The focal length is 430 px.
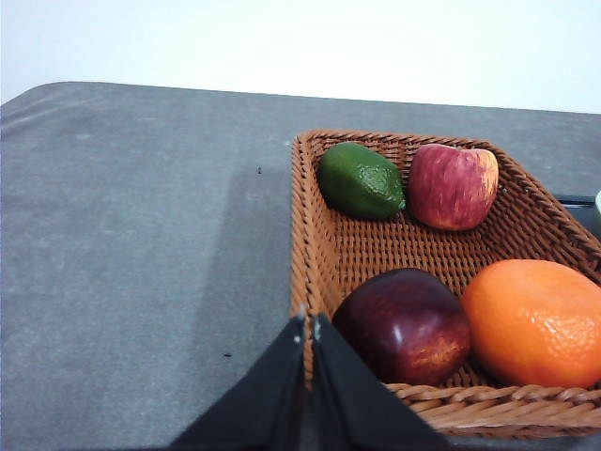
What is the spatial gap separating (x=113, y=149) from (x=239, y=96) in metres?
0.258

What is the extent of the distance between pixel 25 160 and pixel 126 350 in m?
0.297

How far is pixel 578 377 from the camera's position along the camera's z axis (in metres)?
0.201

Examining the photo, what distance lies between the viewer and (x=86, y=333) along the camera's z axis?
0.262 m

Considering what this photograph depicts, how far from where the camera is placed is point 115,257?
0.323m

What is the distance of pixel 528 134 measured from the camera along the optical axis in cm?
62.9

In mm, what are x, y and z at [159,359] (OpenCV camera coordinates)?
(-90, 79, 251)

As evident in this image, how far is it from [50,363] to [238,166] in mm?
276

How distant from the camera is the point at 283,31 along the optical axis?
64.9 centimetres

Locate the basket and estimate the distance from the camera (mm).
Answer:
(311, 281), 220 mm

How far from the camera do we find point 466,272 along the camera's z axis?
32.5 centimetres

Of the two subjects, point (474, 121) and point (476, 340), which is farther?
point (474, 121)

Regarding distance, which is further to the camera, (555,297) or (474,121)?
(474,121)

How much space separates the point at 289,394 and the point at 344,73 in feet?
2.191

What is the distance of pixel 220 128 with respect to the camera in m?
0.557

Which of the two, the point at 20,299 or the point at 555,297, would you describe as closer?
the point at 555,297

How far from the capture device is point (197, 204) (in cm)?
39.7

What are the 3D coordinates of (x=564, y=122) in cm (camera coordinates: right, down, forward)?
(40.8, -16.5, 69.4)
